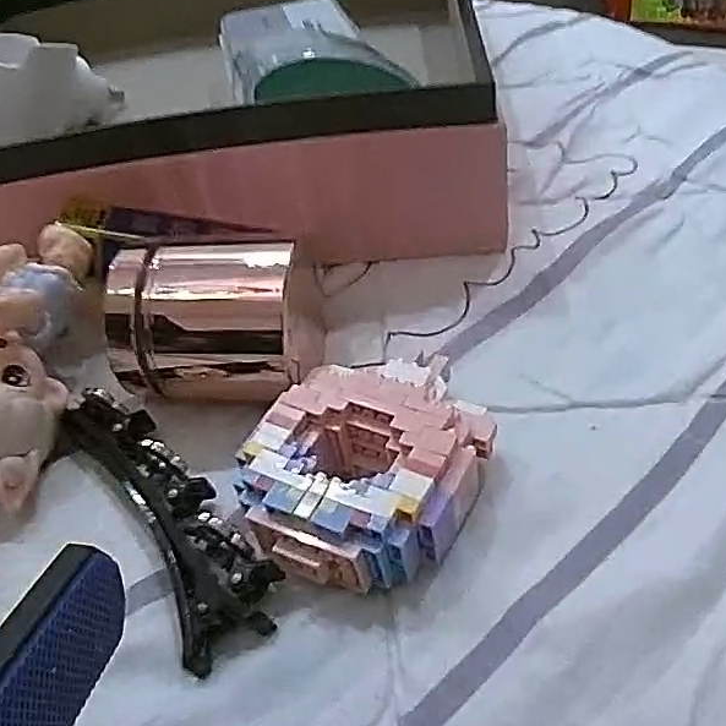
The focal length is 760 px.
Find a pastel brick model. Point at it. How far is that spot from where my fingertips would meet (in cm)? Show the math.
Where the fingertips would meet: pixel (440, 551), depth: about 12.9 cm
Pastel brick model: pixel (376, 432), depth: about 17.1 cm
Forward = object depth - fingertip depth = 17.1 - 12.9 = 4.2 cm
Right of the fingertips: about -1.4 cm
Down from the fingertips: about -1.6 cm
Distance = sqrt(forward^2 + right^2 + down^2) = sqrt(4.2^2 + (-1.4)^2 + (-1.6)^2) = 4.7 cm
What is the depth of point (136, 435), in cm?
19.1
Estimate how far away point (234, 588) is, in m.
0.153
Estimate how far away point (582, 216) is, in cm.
25.5
